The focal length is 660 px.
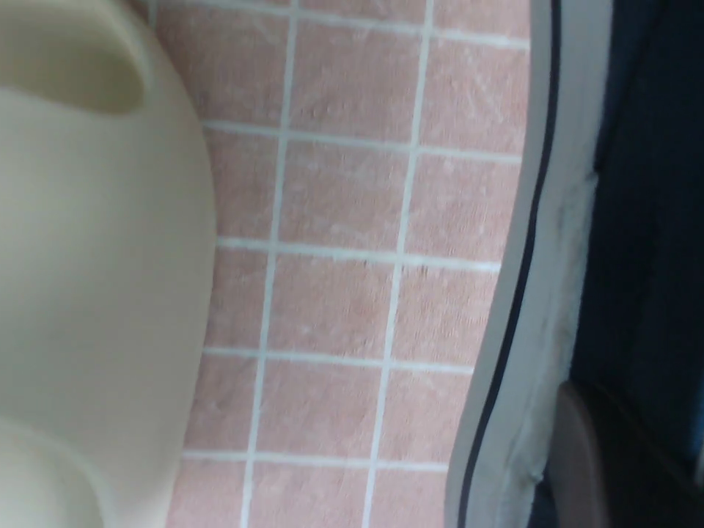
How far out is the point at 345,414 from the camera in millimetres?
269

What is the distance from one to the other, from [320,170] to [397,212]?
34 millimetres

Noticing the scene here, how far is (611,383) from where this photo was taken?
0.102 metres

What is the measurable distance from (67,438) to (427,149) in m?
0.163

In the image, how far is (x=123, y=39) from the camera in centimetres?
22.7

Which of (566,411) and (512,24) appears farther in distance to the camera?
(512,24)

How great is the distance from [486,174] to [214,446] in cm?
15.3

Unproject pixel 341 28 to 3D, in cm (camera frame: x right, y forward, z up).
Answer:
(-0.4, 24.9, 8.8)

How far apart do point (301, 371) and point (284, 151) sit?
87 mm

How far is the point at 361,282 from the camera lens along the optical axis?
0.864ft

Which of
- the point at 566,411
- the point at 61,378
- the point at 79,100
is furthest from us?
the point at 79,100

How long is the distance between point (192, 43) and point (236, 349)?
0.116m

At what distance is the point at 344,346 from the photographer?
26.6 cm

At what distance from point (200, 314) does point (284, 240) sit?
46 millimetres

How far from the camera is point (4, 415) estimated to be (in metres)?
0.166

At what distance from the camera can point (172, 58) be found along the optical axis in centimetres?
24.1

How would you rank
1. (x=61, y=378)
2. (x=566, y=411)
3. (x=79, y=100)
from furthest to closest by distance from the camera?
(x=79, y=100), (x=61, y=378), (x=566, y=411)

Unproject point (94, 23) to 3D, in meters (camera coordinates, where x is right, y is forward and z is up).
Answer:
(-0.087, 0.224, 0.082)

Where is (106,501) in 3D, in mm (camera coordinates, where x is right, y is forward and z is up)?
(-70, 187, -68)

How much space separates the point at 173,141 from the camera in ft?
0.734

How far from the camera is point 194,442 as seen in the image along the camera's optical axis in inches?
10.33

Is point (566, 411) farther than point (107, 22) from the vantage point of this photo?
No

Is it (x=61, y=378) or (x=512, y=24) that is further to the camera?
(x=512, y=24)
